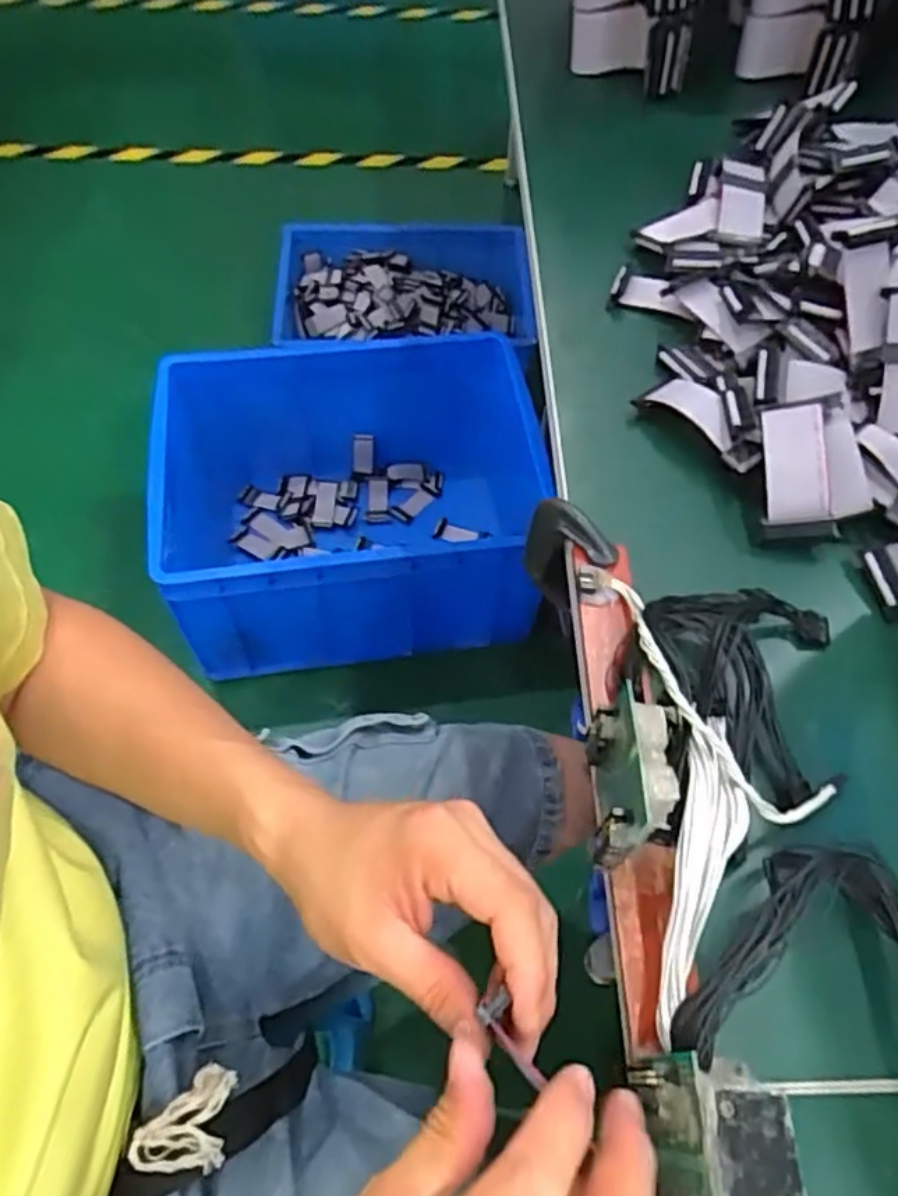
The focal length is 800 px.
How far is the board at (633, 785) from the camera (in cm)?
35.0
